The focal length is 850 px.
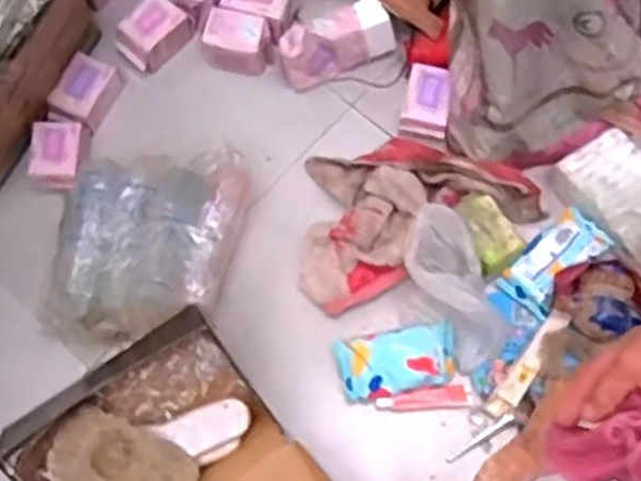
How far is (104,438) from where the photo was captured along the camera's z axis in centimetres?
112.7

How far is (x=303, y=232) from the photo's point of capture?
133.4 cm

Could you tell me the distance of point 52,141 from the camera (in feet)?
4.26

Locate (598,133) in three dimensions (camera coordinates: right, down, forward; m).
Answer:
(0.434, -0.167, 1.322)

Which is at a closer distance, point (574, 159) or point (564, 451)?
point (564, 451)

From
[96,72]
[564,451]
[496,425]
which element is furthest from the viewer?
[96,72]

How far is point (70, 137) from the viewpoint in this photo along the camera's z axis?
4.272ft

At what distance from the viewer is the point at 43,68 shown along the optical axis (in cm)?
132.3

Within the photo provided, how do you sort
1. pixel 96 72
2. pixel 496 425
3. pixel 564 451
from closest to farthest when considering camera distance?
pixel 564 451 < pixel 496 425 < pixel 96 72

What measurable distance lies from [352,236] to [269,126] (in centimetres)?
24.5

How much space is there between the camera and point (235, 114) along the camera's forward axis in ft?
4.39

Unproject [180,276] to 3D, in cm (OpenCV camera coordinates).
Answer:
(-19.3, 5.0, 117.4)

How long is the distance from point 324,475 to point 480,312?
0.31 metres

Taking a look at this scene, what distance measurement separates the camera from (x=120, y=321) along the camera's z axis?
119.1cm

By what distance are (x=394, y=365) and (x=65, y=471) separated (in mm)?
464

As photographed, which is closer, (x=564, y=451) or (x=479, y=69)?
(x=564, y=451)

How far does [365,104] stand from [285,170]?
174 millimetres

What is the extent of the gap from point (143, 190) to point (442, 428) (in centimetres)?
55.3

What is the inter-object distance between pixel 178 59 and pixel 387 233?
44.8 centimetres

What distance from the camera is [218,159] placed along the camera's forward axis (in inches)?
49.34

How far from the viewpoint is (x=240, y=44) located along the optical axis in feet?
4.46

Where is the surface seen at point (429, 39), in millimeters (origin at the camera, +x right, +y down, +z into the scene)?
(174, -321, 1355)

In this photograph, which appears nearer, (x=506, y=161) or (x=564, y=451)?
(x=564, y=451)
